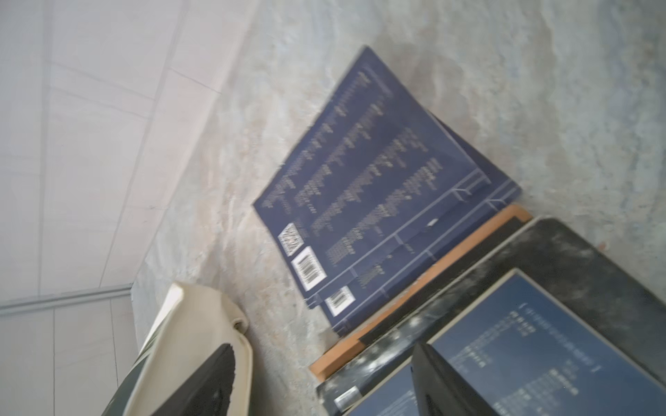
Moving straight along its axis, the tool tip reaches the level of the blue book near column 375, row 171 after 0.13 metres.
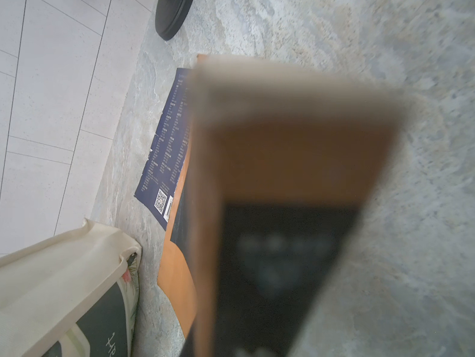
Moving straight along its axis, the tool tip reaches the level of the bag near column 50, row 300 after 0.07 metres.
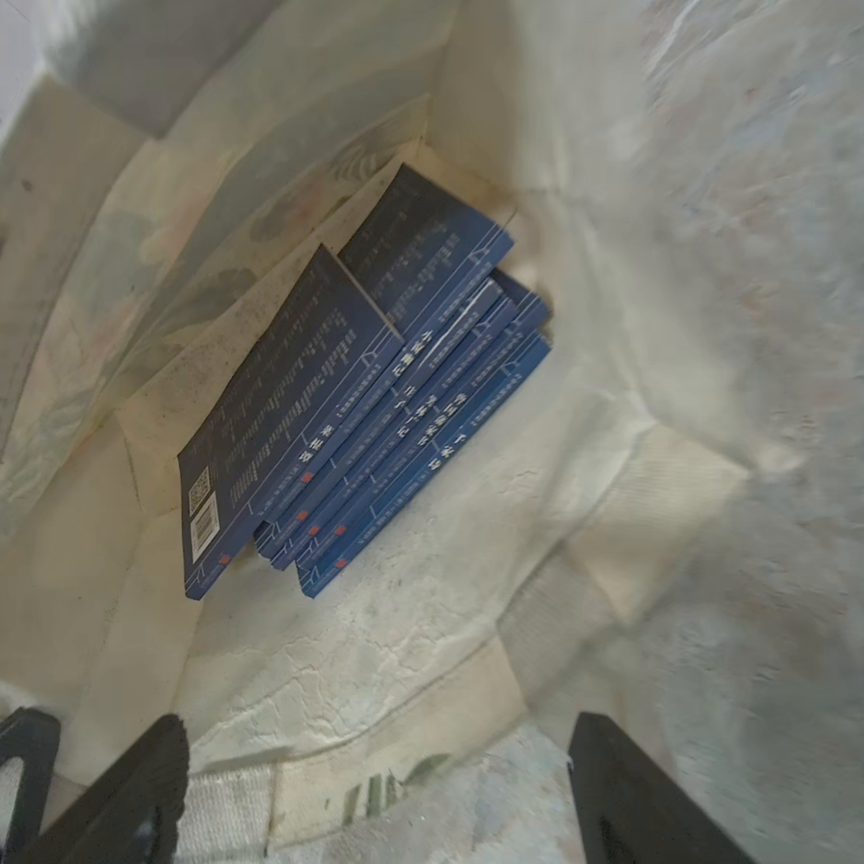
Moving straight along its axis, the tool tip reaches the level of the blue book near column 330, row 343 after 0.20 metres.
